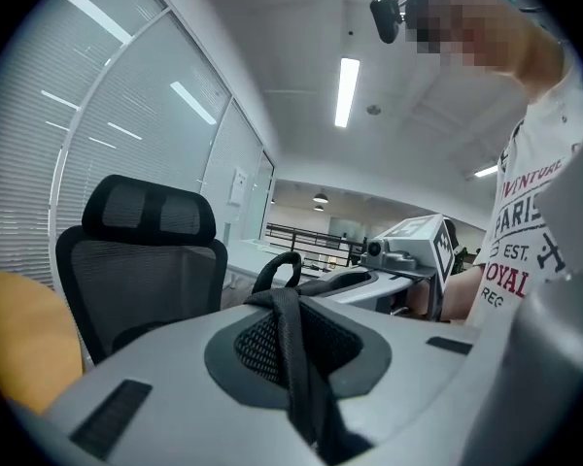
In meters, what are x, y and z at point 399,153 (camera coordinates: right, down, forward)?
(2.524, -1.830, 2.677)

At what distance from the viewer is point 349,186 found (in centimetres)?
304.8

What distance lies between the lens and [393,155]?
8.945ft

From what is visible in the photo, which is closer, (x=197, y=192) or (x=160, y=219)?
(x=160, y=219)

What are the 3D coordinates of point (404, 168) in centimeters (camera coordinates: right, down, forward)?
(264.8, -149.5, 273.5)

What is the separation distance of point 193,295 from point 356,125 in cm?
378.6

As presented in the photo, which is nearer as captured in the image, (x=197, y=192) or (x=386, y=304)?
(x=386, y=304)

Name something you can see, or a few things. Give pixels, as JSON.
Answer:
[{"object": "strap", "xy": [291, 355]}, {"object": "loop handle", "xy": [277, 267]}]

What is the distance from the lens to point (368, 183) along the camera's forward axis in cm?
296.5

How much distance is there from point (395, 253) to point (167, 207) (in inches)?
20.43

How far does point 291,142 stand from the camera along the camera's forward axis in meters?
3.08

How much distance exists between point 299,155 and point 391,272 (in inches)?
138.05

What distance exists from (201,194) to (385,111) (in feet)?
10.97

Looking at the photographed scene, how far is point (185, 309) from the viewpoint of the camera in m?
0.39

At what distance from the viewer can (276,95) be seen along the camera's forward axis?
6.240 ft

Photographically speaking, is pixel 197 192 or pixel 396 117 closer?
pixel 197 192

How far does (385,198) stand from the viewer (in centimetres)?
292.9

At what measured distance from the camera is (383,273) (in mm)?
144
